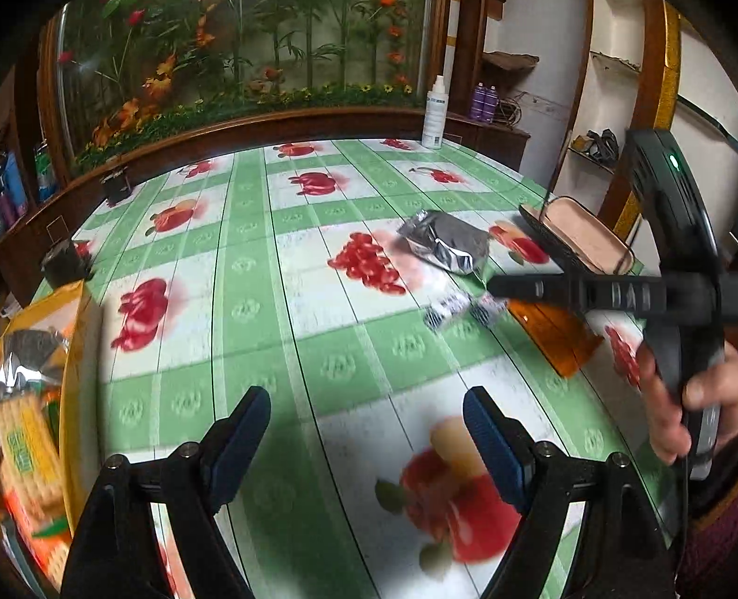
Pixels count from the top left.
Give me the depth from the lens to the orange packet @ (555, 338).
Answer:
The orange packet @ (555, 338) lies at roughly 19.7 cm from the camera.
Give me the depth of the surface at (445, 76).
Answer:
The surface at (445, 76) lies at roughly 115.0 cm from the camera.
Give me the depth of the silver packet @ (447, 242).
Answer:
The silver packet @ (447, 242) lies at roughly 24.4 cm from the camera.
